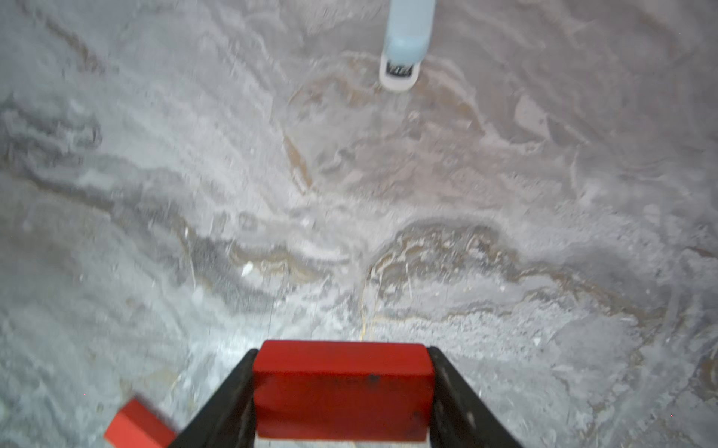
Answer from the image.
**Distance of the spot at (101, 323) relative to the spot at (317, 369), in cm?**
26.9 cm

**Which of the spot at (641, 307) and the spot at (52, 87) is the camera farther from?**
the spot at (52, 87)

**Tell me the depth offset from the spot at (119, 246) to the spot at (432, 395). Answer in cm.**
-15.2 cm

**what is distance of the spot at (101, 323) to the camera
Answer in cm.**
23.1 cm

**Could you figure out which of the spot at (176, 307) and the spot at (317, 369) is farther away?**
the spot at (176, 307)

